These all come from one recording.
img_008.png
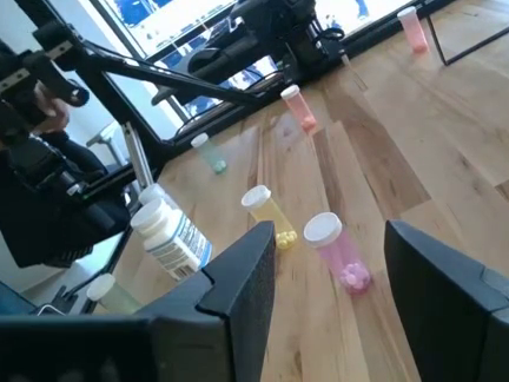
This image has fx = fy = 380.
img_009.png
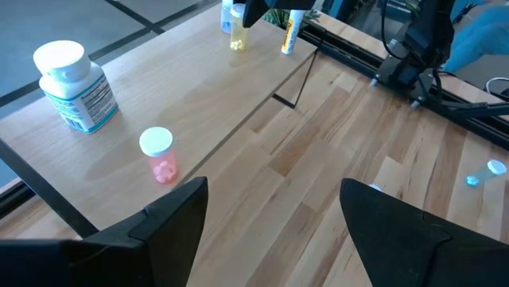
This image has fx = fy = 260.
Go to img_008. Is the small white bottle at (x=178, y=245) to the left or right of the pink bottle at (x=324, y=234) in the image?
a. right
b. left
b.

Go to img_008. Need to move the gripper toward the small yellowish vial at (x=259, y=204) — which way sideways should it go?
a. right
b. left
b.

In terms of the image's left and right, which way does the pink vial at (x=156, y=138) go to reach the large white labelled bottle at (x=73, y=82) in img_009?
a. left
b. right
a.

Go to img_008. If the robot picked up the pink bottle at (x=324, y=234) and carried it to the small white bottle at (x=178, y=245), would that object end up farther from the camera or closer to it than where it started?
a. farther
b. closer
a.

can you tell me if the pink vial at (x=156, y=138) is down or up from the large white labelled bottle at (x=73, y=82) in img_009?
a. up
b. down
b.

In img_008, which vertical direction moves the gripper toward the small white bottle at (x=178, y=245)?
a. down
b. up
a.

